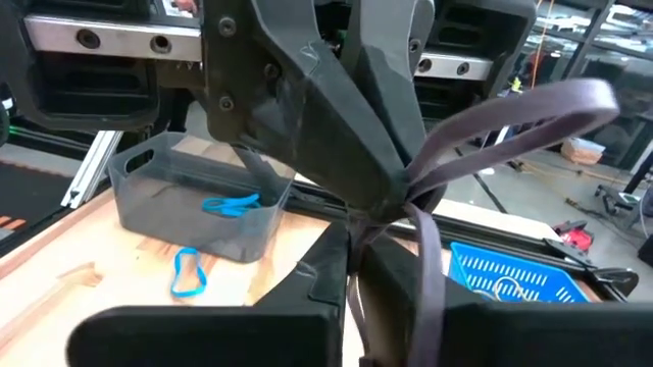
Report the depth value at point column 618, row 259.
Its depth is about 241.2 centimeters.

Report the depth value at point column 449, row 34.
Its depth is about 14.4 centimeters.

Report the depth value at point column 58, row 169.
Its depth is about 46.9 centimeters.

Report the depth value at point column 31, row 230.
Its depth is about 35.3 centimeters.

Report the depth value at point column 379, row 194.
Its depth is about 6.7 centimeters.

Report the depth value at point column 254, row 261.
Its depth is about 39.0 centimeters.

